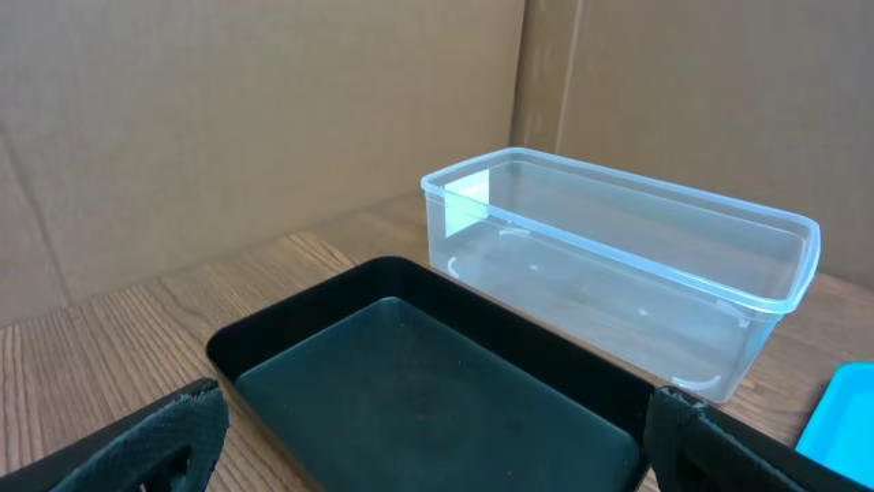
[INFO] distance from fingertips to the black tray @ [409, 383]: 25.1 centimeters
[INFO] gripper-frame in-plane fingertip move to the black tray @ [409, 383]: left 2.2 centimeters and down 16.8 centimeters
